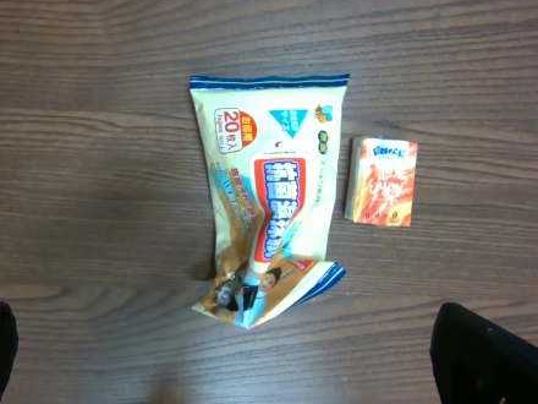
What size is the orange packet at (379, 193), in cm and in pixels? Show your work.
Actual span: about 7.3 cm
Endpoints: (377, 225), (385, 139)
Span in the image = sqrt((385 - 377)^2 + (225 - 139)^2) = 86 px
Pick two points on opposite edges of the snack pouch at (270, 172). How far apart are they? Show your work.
Actual span: about 20.2 cm
Endpoints: (269, 77), (272, 317)
Span in the image = sqrt((272 - 269)^2 + (317 - 77)^2) = 240 px
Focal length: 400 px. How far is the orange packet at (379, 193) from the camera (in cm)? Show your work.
Distance from the camera = focal length * actual span / span in the image = 400 * 7.3 / 86 = 34.0 cm
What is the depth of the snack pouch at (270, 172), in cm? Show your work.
Distance from the camera = focal length * actual span / span in the image = 400 * 20.2 / 240 = 33.7 cm
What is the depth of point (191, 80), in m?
0.354
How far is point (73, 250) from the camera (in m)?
0.364
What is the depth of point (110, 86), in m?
0.357
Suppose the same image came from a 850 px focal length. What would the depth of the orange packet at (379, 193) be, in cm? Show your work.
Distance from the camera = focal length * actual span / span in the image = 850 * 7.3 / 86 = 72.2 cm
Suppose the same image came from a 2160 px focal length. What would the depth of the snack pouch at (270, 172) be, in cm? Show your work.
Distance from the camera = focal length * actual span / span in the image = 2160 * 20.2 / 240 = 181.8 cm
